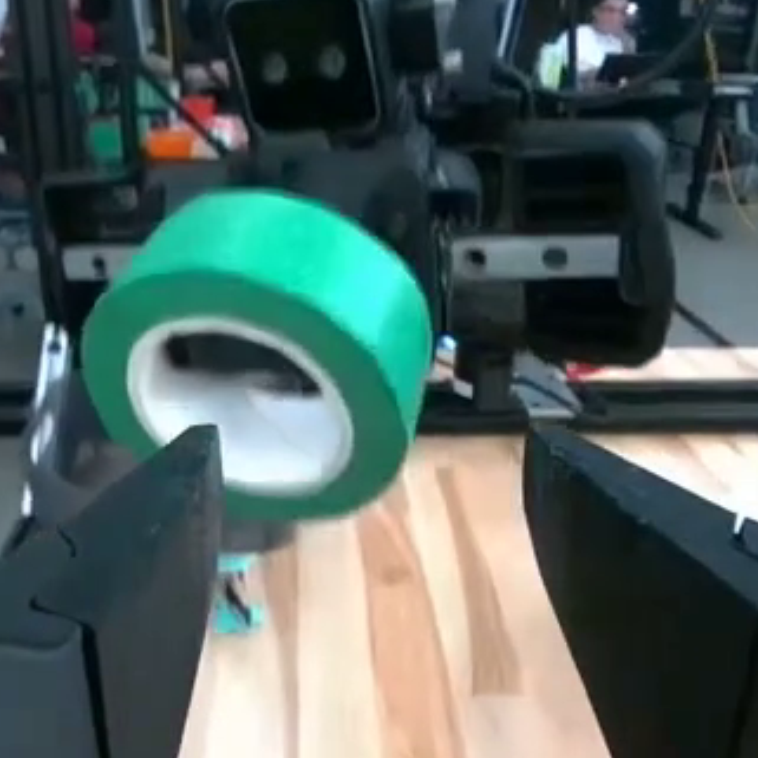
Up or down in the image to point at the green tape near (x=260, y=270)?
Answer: For the fingers to point right at the green tape near (x=260, y=270), the wrist-cam view says move up.
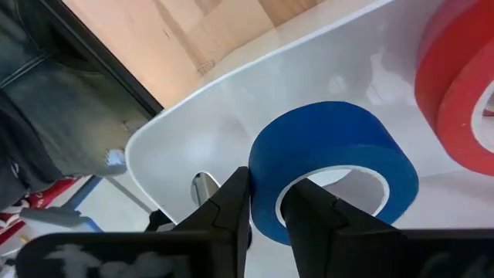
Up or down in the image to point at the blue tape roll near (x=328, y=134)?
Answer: For the fingers to point right at the blue tape roll near (x=328, y=134), the wrist-cam view says move up.
